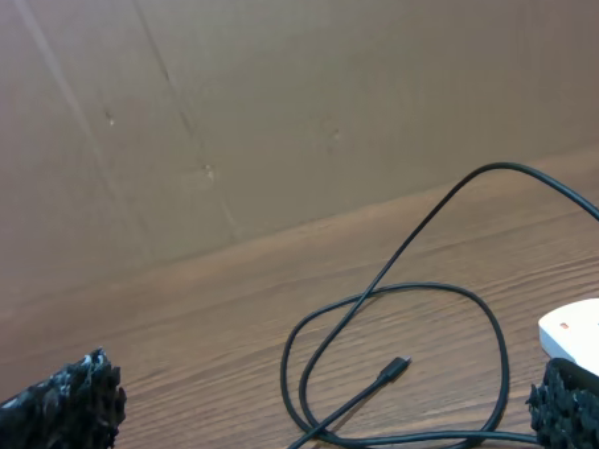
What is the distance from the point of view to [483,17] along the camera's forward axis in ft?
1.74

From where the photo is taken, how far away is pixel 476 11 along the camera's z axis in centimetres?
52.9

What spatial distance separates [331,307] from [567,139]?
1.432ft

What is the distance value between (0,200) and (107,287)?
19.9 cm

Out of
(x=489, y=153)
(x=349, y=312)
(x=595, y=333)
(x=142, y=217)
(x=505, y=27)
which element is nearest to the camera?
(x=595, y=333)

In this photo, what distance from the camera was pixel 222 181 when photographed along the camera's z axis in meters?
0.64

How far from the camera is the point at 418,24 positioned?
53.9cm

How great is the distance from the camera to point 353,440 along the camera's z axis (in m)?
0.29

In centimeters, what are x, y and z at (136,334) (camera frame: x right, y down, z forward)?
(-19.0, 13.0, 52.2)

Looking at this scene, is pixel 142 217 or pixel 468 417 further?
pixel 142 217

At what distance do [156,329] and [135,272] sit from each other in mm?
205

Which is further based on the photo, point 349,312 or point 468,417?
point 349,312

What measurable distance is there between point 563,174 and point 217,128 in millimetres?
466

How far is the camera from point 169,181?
641mm

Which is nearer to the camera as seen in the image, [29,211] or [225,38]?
[225,38]

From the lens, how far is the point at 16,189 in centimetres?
65.7

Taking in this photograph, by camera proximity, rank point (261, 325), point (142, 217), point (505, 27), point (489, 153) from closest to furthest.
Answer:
point (261, 325), point (505, 27), point (489, 153), point (142, 217)

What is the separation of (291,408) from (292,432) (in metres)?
0.02

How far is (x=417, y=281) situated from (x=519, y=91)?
13.06 inches

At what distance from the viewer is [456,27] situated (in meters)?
0.54

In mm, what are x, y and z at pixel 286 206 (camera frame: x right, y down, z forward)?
(-18, -27, 647)

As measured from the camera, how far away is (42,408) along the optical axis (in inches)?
2.91

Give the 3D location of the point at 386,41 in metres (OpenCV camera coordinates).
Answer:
(0.115, -0.239, 0.550)
